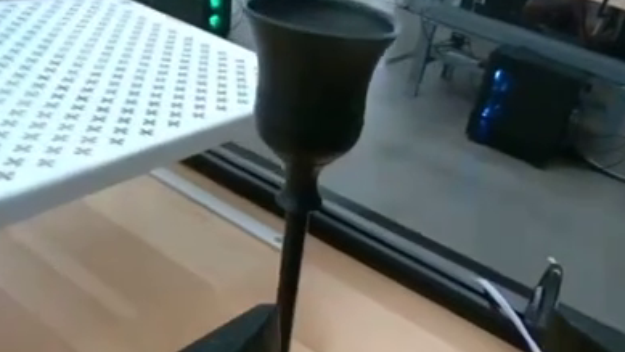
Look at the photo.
How far ahead, along the approach direction, is the slim black candlestick at (286, 275) from the gripper fingers? In meters, please. -> The slim black candlestick at (286, 275) is 0.031 metres ahead.
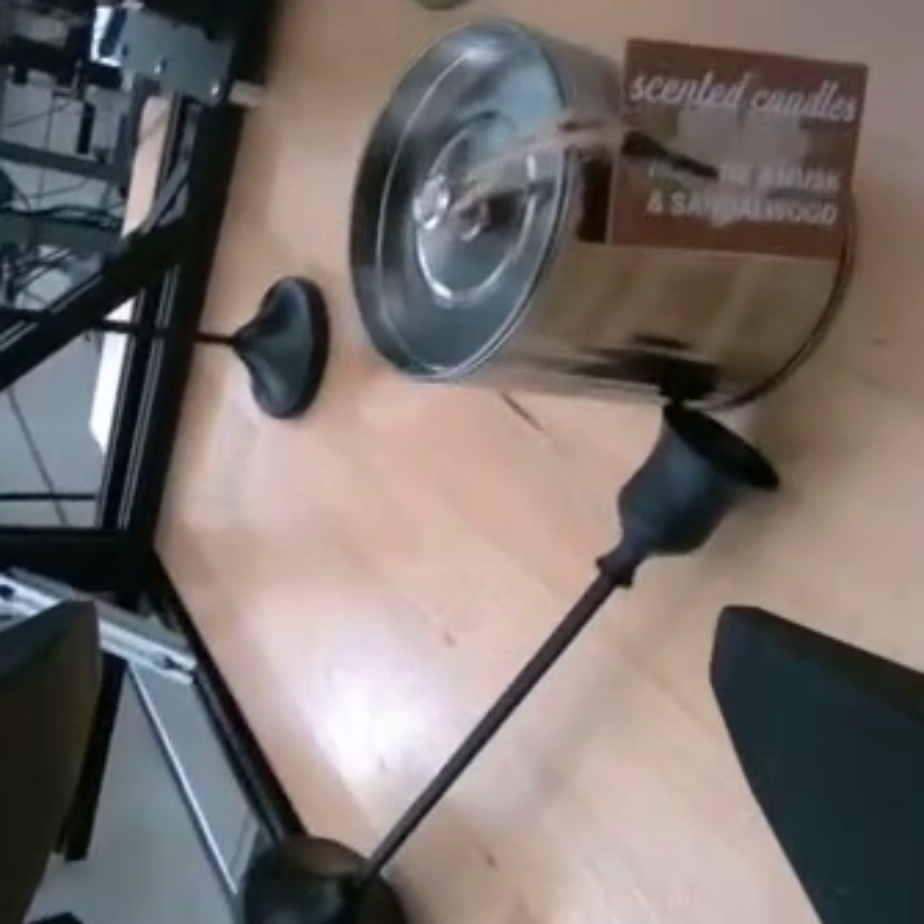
How far ahead, along the approach direction, is the tin at (586, 233) from the gripper fingers? In meters, please. -> The tin at (586, 233) is 0.073 metres ahead.
